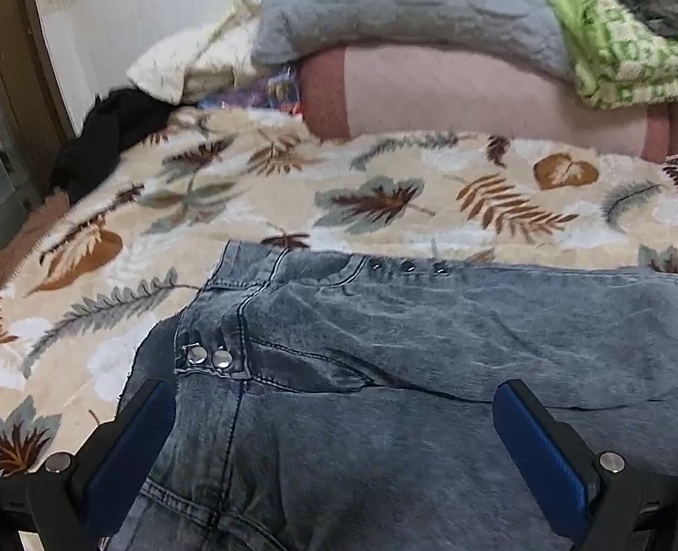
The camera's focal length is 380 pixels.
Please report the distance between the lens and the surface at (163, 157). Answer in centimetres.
63.6
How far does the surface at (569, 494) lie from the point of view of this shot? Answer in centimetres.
6.2
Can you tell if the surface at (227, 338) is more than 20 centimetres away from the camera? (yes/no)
yes
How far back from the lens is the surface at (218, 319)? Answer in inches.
11.5
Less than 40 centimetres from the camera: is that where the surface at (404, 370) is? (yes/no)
yes
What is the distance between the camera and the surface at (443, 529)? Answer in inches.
7.2
